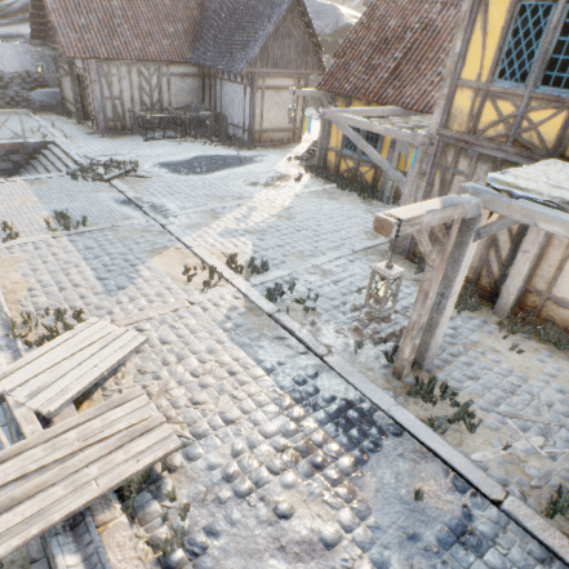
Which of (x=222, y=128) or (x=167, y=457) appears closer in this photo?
(x=167, y=457)

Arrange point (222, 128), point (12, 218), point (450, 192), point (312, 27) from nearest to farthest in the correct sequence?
point (450, 192) → point (12, 218) → point (312, 27) → point (222, 128)

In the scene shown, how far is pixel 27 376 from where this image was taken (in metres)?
5.64

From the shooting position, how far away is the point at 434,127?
9.00m

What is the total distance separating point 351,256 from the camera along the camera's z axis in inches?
407

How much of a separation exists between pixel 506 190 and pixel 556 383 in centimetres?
372

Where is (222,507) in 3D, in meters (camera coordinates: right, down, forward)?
(-0.70, 2.51, 4.56)

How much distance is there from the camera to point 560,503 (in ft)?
15.8

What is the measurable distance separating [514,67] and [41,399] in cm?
930

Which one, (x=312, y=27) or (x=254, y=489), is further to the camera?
(x=312, y=27)

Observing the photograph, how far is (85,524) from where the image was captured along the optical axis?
13.8ft

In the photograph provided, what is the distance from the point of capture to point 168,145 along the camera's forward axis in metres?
18.0

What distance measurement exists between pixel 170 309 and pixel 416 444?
4785mm

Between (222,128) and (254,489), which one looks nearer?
(254,489)

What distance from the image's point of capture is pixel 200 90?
20.6m

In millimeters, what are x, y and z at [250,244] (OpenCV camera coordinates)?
(-841, -996, 10382)

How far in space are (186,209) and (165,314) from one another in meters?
5.19

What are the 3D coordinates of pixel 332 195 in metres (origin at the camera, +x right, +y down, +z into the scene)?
(1.62, -3.02, 14.18)

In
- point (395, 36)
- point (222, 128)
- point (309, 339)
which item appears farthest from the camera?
point (222, 128)

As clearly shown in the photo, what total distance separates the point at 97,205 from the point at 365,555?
35.7 feet

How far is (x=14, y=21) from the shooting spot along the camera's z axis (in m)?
29.9

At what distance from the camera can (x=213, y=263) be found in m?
9.23

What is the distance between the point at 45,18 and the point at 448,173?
20.3m
